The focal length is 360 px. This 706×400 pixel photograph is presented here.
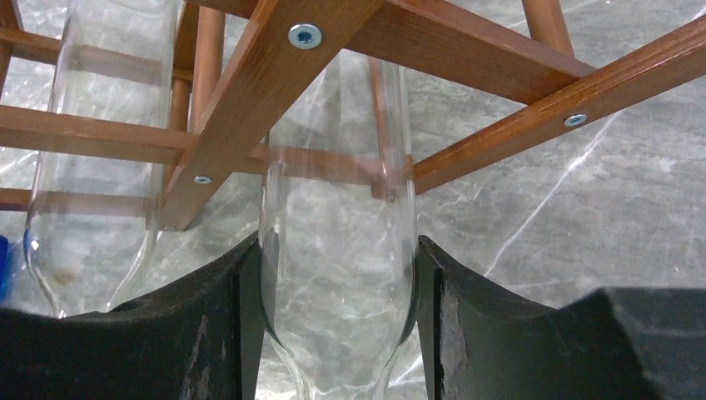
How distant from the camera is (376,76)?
5.53 inches

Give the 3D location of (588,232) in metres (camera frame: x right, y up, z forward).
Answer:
(0.126, -0.019, 0.197)

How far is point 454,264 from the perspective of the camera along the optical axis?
105mm

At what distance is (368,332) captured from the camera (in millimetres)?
121

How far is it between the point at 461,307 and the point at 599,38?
233 millimetres

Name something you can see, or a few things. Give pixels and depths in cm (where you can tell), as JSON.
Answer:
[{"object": "wine rack", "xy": [250, 100], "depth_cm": 11.3}, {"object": "clear glass bottle", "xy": [336, 225]}]

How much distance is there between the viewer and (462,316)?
7.2 cm

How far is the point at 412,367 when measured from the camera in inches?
7.84

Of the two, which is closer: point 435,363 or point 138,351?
point 138,351

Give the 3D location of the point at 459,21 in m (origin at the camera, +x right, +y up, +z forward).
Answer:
(0.027, 0.048, 0.098)

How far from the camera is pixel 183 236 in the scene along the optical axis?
0.841ft

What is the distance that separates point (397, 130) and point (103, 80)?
140 millimetres

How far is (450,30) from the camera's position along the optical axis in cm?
9.7

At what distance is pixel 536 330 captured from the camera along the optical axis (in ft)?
0.142

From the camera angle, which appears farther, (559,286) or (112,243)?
(559,286)

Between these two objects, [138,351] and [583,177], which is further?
[583,177]

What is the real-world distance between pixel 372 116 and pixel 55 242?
0.472 ft

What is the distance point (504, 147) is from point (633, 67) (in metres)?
0.052
